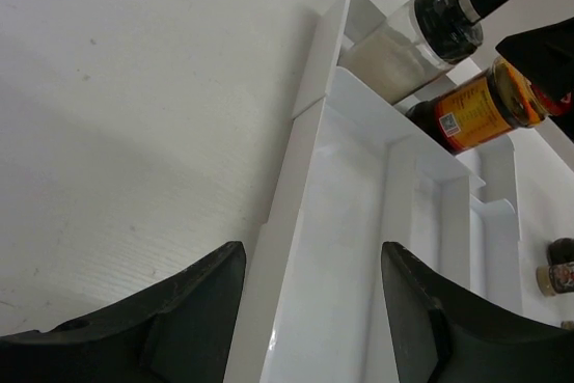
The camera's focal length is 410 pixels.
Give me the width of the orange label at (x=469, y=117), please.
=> 1.9 inches
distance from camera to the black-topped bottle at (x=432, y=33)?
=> 11.5 inches
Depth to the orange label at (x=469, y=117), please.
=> 13.6 inches
